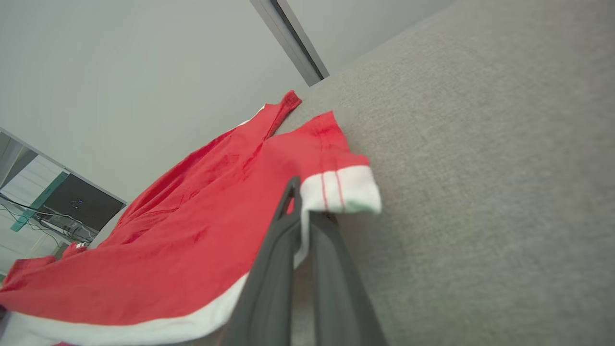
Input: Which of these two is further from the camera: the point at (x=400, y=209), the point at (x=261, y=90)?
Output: point at (x=261, y=90)
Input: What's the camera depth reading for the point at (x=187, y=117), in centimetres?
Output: 71.0
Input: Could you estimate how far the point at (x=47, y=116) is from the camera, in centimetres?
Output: 71.5
